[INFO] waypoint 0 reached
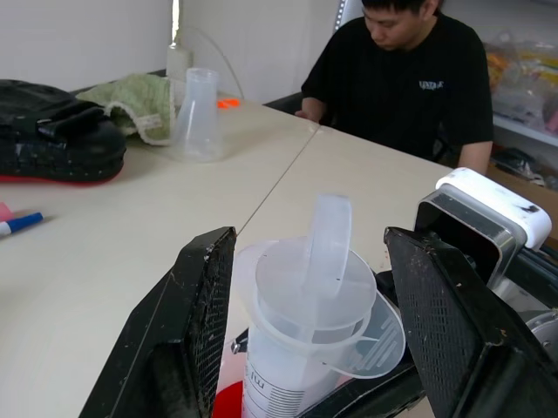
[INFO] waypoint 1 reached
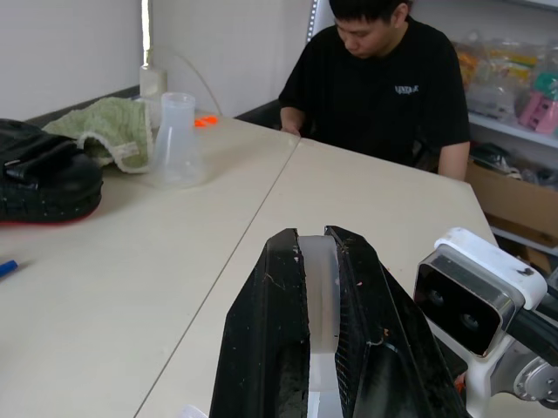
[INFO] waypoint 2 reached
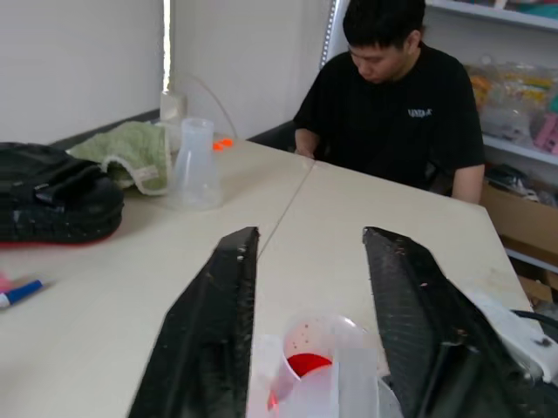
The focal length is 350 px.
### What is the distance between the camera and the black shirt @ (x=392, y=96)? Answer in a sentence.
The camera is 96.9 cm from the black shirt @ (x=392, y=96).

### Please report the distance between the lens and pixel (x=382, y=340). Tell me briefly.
Roughly 8.8 cm.

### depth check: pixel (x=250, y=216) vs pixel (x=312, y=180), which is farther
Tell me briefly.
Looks like pixel (x=312, y=180).

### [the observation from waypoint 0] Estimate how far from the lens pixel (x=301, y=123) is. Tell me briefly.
Close to 79.3 cm.

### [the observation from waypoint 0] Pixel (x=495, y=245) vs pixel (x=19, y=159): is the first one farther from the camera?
no

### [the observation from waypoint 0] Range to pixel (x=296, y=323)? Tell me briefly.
Around 10.3 cm.

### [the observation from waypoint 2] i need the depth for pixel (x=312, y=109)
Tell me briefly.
111.1 cm, roughly.

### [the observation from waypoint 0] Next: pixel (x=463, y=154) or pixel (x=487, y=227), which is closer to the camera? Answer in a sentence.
The nearer one is pixel (x=487, y=227).

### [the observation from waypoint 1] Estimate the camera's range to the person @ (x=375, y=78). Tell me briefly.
Roughly 96.1 cm.

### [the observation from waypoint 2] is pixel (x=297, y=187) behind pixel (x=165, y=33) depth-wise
no

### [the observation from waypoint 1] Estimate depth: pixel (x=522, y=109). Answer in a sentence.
Its depth is about 149.6 cm.

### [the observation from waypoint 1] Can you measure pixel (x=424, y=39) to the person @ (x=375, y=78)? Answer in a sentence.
I get 15.7 cm.

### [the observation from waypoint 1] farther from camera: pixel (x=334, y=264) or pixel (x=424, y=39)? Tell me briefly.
Farther: pixel (x=424, y=39)

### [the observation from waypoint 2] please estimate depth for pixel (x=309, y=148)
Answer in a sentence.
I'd say 112.5 cm.

